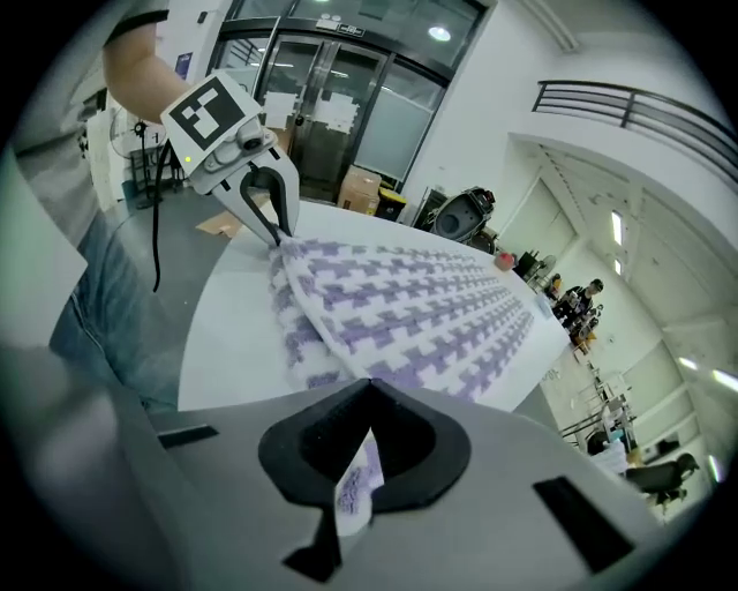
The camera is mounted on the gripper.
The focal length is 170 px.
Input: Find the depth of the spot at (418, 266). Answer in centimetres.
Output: 35.9 centimetres.
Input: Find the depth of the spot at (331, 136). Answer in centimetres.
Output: 217.4 centimetres.
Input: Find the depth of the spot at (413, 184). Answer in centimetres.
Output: 256.8 centimetres.
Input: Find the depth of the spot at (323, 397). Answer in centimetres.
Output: 7.5 centimetres.
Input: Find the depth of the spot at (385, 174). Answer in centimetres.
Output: 272.2 centimetres.
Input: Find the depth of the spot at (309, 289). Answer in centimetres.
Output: 20.8 centimetres.
